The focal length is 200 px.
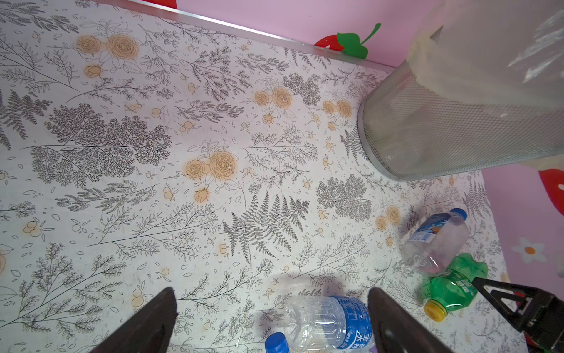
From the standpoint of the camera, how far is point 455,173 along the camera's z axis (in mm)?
343

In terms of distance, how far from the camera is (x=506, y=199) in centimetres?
54.6

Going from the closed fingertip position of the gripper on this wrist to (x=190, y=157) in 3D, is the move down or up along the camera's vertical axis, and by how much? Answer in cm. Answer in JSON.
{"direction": "up", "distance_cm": 8.7}

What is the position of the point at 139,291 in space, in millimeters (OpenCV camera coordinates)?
(-173, 129, 251)

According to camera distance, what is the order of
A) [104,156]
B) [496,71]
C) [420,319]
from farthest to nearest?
[420,319] > [104,156] > [496,71]

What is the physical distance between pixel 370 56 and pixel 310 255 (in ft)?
1.54

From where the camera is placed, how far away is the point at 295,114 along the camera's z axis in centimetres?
37.9

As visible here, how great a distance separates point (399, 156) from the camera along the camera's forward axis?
376 mm

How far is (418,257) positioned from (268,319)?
0.30 m

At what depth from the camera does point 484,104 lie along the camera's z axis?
23.7 centimetres

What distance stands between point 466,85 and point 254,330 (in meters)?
0.40

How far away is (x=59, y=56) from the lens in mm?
271

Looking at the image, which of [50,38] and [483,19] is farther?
[50,38]

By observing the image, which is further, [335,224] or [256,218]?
[335,224]

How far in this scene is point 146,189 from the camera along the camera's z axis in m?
0.28

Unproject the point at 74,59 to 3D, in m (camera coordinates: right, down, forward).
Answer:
(-0.281, -0.163, 0.276)

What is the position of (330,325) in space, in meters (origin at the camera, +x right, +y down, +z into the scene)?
(0.074, 0.178, 0.264)

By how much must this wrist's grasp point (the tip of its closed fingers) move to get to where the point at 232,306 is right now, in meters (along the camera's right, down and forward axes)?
(-0.061, 0.115, 0.188)

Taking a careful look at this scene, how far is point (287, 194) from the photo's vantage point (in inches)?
13.50

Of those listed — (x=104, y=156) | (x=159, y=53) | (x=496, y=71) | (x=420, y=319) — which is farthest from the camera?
(x=420, y=319)

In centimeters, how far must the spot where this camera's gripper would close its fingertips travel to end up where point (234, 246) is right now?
21.7

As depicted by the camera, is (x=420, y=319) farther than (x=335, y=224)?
Yes

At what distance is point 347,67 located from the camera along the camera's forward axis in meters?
0.45

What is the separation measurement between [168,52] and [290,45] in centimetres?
23.6

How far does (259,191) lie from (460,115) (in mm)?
300

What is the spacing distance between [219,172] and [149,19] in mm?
261

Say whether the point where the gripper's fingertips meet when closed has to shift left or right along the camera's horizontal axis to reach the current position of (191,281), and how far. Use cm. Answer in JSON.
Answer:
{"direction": "left", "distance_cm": 11.5}
